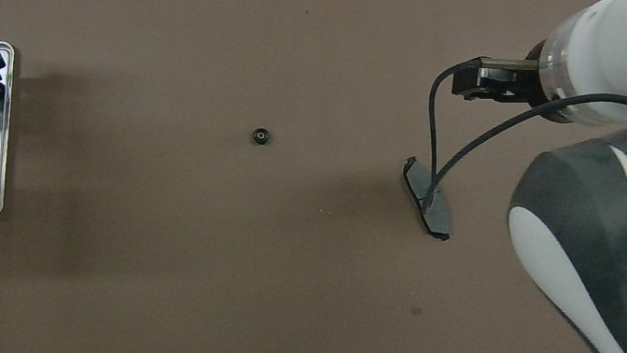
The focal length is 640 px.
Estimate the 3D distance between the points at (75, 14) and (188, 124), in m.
0.223
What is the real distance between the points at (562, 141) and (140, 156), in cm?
58.2
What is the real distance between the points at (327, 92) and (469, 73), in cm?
32.8
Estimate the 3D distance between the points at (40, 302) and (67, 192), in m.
0.146
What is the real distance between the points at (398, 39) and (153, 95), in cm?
35.1
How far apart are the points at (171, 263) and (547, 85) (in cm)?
56.0
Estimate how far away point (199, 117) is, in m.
0.883
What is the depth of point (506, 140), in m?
0.884
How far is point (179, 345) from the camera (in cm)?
84.3
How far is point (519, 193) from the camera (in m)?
0.381
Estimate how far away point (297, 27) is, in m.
0.898
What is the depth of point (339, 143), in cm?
88.2
